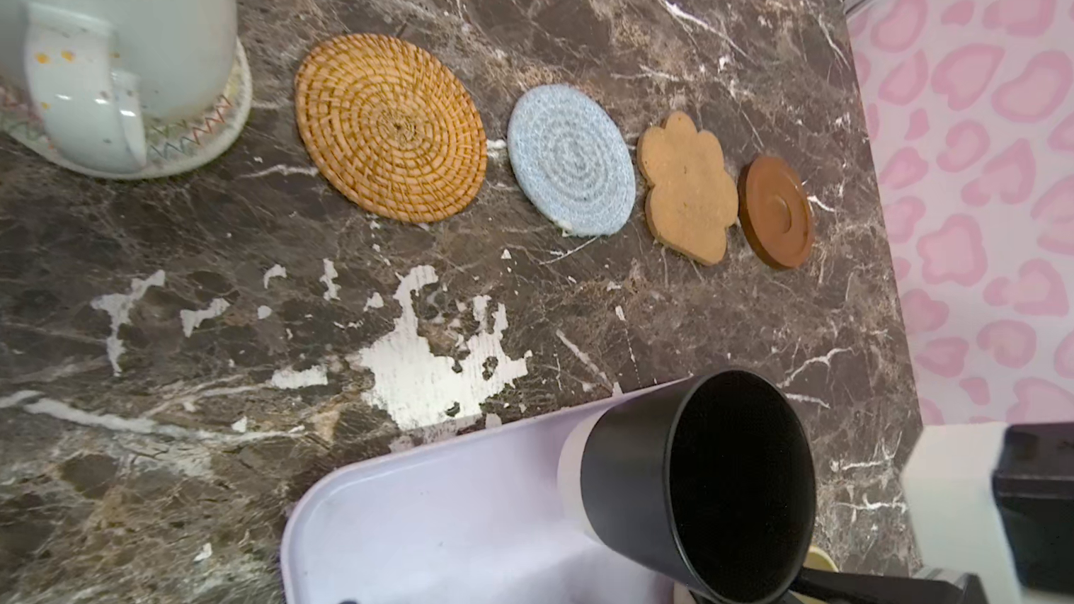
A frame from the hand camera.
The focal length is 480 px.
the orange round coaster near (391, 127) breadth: 10.4cm
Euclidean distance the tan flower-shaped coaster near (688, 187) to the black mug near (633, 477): 29.2cm
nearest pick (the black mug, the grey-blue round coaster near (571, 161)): the black mug
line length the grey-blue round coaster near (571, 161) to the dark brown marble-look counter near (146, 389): 26.8cm
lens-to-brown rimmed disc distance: 48.1cm
